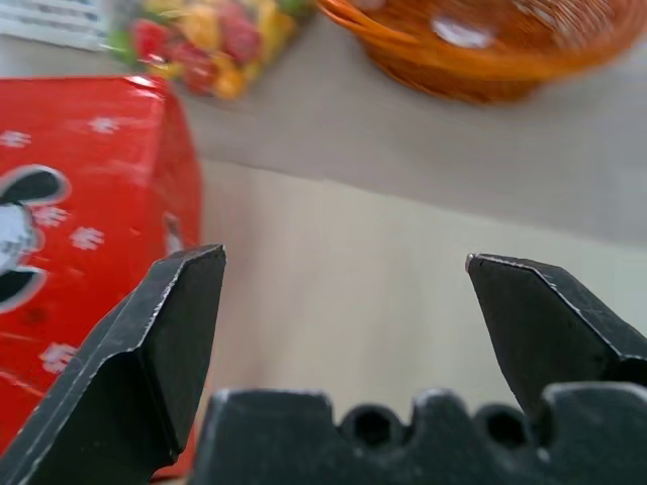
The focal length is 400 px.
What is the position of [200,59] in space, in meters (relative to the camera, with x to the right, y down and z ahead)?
(-0.078, -0.121, 0.261)

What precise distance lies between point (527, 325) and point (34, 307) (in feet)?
0.473

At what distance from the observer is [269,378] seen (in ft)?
0.580

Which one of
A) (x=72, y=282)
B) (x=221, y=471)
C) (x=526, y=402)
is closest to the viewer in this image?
(x=221, y=471)

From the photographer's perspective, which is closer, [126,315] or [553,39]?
[126,315]

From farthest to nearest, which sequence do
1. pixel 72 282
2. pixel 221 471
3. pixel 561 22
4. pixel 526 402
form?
1. pixel 561 22
2. pixel 72 282
3. pixel 526 402
4. pixel 221 471

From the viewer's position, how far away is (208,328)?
0.286 feet

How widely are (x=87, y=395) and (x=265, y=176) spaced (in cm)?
20.1

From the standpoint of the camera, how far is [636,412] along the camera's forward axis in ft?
0.164

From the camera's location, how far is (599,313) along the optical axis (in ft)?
0.215

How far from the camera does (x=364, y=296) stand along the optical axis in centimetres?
20.0

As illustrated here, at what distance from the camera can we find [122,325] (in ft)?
0.202

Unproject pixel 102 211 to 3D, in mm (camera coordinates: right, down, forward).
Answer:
(-82, -11, 149)

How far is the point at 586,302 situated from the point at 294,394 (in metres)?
0.052

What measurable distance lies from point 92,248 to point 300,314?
9.6 centimetres

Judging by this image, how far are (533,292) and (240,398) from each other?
0.058 meters

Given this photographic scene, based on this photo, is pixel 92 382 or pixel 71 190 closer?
pixel 92 382

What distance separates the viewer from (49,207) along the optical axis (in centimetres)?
14.8

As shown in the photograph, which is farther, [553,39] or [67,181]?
[553,39]

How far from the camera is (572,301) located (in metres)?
0.068

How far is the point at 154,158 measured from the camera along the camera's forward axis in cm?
16.7

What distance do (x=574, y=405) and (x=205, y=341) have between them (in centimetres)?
6.6

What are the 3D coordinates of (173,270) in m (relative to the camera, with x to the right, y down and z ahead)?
(-0.027, 0.005, 0.073)
